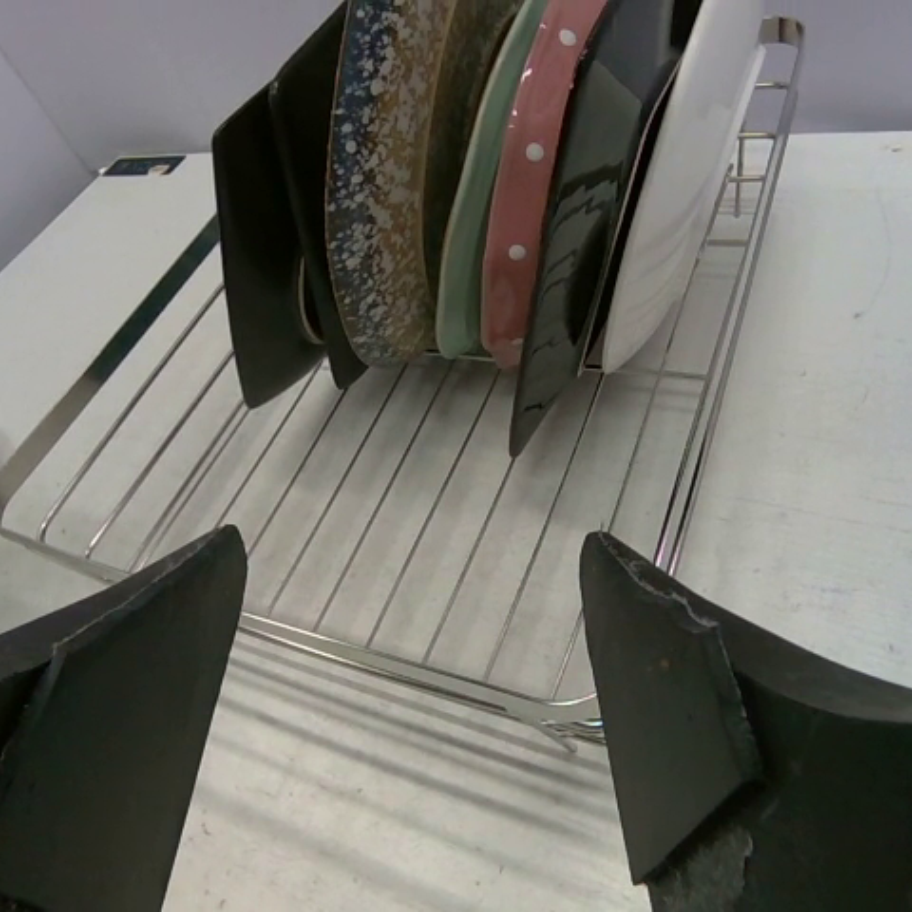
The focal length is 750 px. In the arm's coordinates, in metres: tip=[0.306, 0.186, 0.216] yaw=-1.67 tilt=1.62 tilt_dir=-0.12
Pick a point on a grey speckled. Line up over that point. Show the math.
Grey speckled: pixel (392, 37)
Going straight down, the gripper lands at: (573, 833)
Error right in the image ≈ -0.001 m
Error up in the image ≈ 0.191 m
Image right, in the arm's axes = (cos(yaw), sin(yaw)) = (cos(-1.67), sin(-1.67)) = (-0.099, -0.995)
Image up, in the arm's axes = (-sin(yaw), cos(yaw)) = (0.995, -0.099)
Move = error right · image right + error up · image up = -0.001 · (-0.099, -0.995) + 0.191 · (0.995, -0.099) = (0.190, -0.018) m
Target = tip + move = (0.306, 0.186) + (0.190, -0.018) = (0.496, 0.168) m
Distance to move = √(0.190² + (-0.018)²) = 0.191 m
Lined up before moving (within 0.02 m)? 0.191 ≥ 0.02, so no
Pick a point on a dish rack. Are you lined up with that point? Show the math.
Dish rack: pixel (413, 551)
Going straight down, the gripper lands at: (573, 833)
Error right in the image ≈ -0.068 m
Error up in the image ≈ 0.144 m
Image right, in the arm's axes = (cos(yaw), sin(yaw)) = (cos(-1.67), sin(-1.67)) = (-0.099, -0.995)
Image up, in the arm's axes = (-sin(yaw), cos(yaw)) = (0.995, -0.099)
Move = error right · image right + error up · image up = -0.068 · (-0.099, -0.995) + 0.144 · (0.995, -0.099) = (0.150, 0.053) m
Target = tip + move = (0.306, 0.186) + (0.150, 0.053) = (0.456, 0.239) m
Distance to move = √(0.150² + 0.053²) = 0.159 m
Lined up (within 0.02 m)? 0.159 ≥ 0.02, so no
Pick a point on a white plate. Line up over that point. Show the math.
White plate: pixel (721, 61)
Going straight down, the gripper lands at: (573, 833)
Error right in the image ≈ 0.111 m
Error up in the image ≈ 0.210 m
Image right, in the arm's axes = (cos(yaw), sin(yaw)) = (cos(-1.67), sin(-1.67)) = (-0.099, -0.995)
Image up, in the arm's axes = (-sin(yaw), cos(yaw)) = (0.995, -0.099)
Move = error right · image right + error up · image up = 0.111 · (-0.099, -0.995) + 0.210 · (0.995, -0.099) = (0.198, -0.131) m
Target = tip + move = (0.306, 0.186) + (0.198, -0.131) = (0.504, 0.055) m
Distance to move = √(0.198² + (-0.131)²) = 0.237 m
Lined up before moving (within 0.02 m)? 0.237 ≥ 0.02, so no
